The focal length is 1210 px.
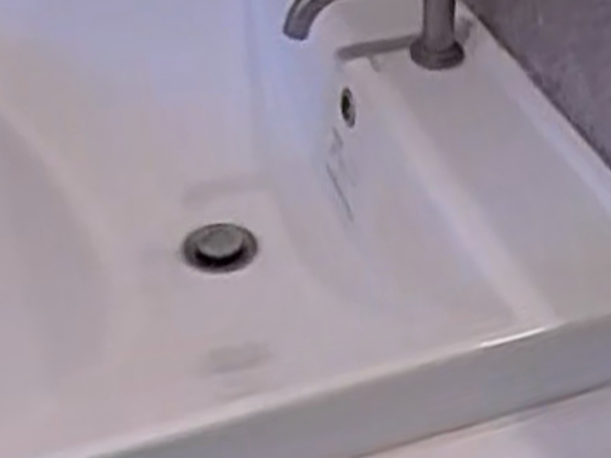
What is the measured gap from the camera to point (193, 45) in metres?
0.976

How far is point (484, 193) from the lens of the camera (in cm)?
95.3

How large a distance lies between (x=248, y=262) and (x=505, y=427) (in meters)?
0.334

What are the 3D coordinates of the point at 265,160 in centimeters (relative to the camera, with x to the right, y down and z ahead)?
(-3.2, -5.6, 100.4)

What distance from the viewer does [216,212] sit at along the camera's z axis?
1005 mm

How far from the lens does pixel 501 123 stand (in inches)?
36.42

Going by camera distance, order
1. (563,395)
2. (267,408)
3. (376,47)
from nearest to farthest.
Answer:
(267,408)
(563,395)
(376,47)

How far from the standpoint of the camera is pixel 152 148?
99.5 cm

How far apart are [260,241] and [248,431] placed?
0.343 meters

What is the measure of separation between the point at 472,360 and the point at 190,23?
410 millimetres

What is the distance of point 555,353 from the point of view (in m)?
0.721

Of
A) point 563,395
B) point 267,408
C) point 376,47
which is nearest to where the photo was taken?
point 267,408

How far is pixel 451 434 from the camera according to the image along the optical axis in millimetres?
729

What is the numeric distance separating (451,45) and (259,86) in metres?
0.160

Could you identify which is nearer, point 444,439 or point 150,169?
point 444,439

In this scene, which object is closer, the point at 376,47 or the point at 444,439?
the point at 444,439

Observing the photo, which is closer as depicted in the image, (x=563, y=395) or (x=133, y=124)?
(x=563, y=395)

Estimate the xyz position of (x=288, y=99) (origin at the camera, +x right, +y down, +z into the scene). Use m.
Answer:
(-0.014, -0.106, 0.984)

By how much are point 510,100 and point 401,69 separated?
3.64 inches

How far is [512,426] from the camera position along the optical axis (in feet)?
2.382

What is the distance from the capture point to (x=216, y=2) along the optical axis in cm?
96.4

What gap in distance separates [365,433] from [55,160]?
0.410 meters

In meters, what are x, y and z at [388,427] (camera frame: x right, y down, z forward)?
(0.048, 0.115, 0.709)
